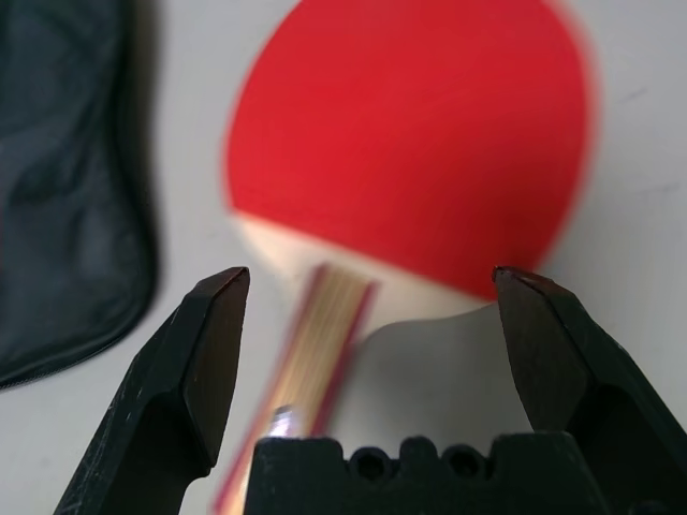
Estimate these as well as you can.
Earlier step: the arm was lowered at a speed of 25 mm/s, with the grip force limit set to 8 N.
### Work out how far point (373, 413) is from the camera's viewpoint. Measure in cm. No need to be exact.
15

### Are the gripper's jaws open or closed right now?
Open

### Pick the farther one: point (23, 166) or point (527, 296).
point (23, 166)

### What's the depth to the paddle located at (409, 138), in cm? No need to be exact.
17

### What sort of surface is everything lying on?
A plain, pale grey or white surface

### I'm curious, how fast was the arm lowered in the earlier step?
The arm was lowered at 25 mm/s.

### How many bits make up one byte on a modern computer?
Eight bits

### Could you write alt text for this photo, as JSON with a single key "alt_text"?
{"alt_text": "Blurry close-up from a robot gripper's camera, with a red table tennis bat between its dark jaws and a dark fabric item at the left."}

